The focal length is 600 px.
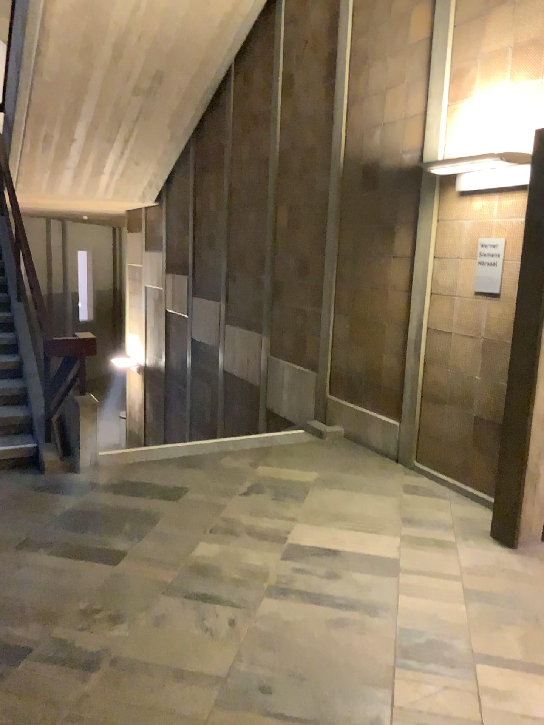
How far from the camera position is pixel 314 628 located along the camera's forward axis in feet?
8.25

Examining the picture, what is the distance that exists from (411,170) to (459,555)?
8.88ft

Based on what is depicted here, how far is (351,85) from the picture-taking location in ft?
16.1

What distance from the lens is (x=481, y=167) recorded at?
12.5 feet

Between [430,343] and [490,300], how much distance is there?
0.63m

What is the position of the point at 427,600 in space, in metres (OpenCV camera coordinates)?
(0.72, 1.13, 2.76)

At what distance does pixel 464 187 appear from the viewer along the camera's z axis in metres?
3.94

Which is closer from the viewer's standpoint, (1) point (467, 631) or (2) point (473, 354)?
(1) point (467, 631)

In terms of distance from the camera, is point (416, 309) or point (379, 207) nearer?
point (416, 309)

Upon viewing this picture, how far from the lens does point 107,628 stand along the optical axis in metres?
2.46

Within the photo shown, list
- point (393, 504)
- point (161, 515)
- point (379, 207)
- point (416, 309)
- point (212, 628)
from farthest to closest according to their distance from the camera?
point (379, 207) → point (416, 309) → point (393, 504) → point (161, 515) → point (212, 628)

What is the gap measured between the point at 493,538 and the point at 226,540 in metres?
1.49

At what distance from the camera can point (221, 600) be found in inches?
106

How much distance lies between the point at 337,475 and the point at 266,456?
24.6 inches

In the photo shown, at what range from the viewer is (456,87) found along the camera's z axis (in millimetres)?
3986

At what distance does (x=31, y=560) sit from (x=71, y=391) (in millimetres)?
1530

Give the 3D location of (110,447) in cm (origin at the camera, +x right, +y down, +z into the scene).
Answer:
(-126, 73, 475)

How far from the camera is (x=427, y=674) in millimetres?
2266

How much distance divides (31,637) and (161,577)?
2.09ft

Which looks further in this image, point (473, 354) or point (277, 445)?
point (277, 445)

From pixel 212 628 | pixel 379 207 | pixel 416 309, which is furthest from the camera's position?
pixel 379 207

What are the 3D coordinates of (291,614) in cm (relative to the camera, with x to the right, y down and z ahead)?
(9, 113, 261)

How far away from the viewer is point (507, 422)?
3303 millimetres
